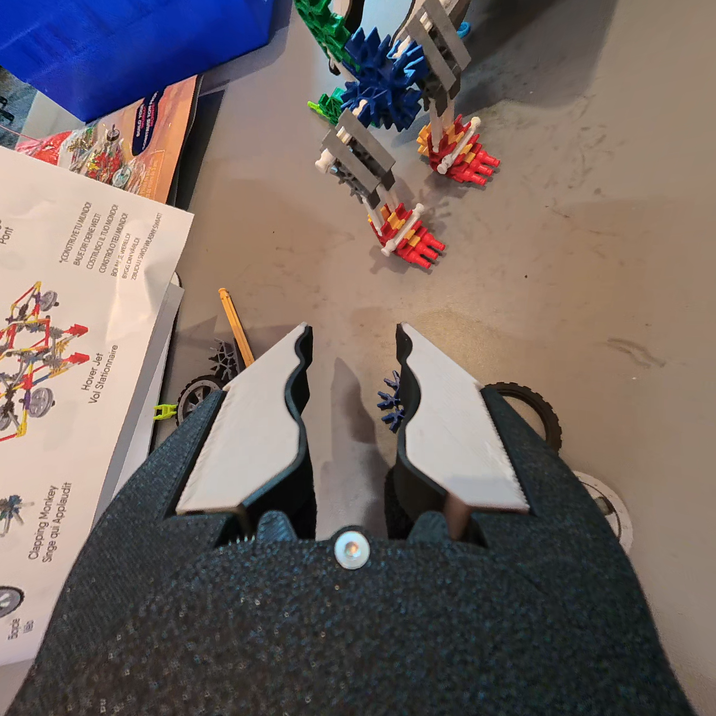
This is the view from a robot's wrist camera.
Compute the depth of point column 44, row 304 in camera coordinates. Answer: 0.105 m
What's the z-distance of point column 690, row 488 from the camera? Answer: 0.119 m
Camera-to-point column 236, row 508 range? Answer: 0.062 m
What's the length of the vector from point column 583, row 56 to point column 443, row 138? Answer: 0.100 m
